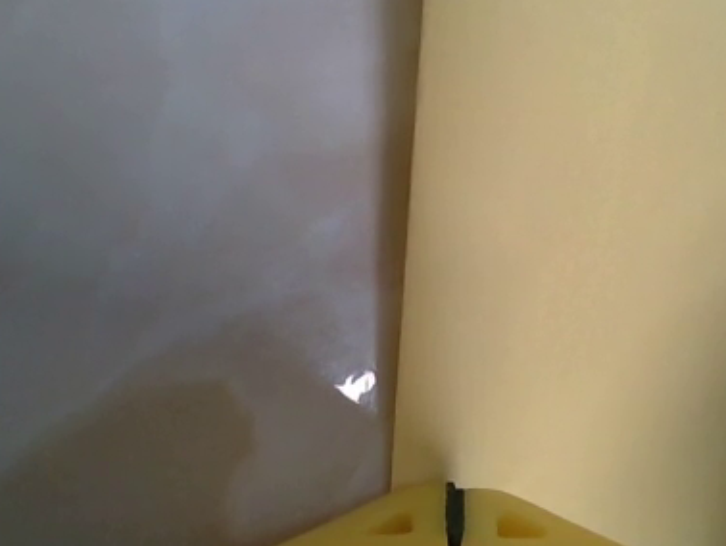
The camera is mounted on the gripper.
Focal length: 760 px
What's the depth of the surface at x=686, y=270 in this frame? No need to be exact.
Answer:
Around 12 centimeters.
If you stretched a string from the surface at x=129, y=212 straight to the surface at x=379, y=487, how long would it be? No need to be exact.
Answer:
About 4 centimeters.
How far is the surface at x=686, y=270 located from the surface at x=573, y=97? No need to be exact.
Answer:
It's about 4 centimeters.
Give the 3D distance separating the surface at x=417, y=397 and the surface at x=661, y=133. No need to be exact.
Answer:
Around 5 centimeters, point to point.
